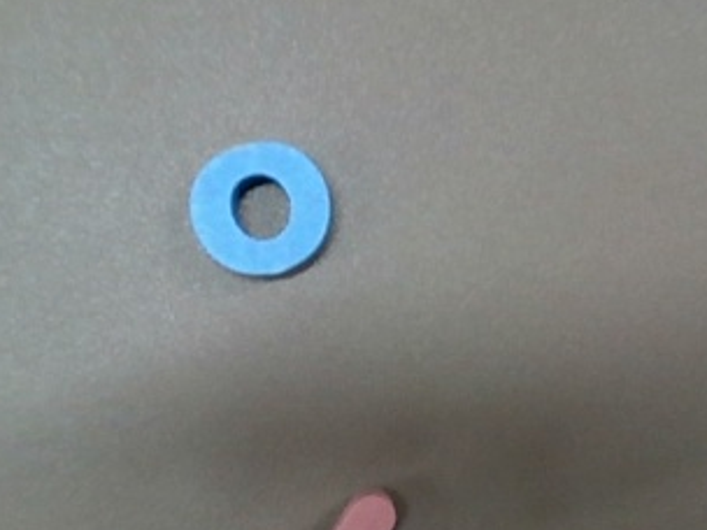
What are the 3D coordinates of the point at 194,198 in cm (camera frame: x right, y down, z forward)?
(-2.8, -1.2, 16.6)

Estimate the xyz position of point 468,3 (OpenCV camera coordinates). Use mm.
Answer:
(23, -51, 177)

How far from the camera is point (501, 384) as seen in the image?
17.4 centimetres

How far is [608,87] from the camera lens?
17.8 centimetres

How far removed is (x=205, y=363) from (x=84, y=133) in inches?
1.90

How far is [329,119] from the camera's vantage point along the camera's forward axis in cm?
17.5

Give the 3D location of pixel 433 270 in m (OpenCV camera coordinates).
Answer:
(0.016, 0.001, 0.175)

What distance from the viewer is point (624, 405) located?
0.175 m

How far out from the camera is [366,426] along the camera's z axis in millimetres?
173

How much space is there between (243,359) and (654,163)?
3.54 inches

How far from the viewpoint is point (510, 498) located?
0.568ft

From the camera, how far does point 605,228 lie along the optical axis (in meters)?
0.176

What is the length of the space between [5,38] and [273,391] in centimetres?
8.2

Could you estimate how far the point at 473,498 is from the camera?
0.173 metres

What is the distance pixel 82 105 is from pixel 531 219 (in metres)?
0.088

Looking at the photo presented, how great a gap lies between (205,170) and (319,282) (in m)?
0.030

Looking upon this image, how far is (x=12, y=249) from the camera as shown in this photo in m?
0.172
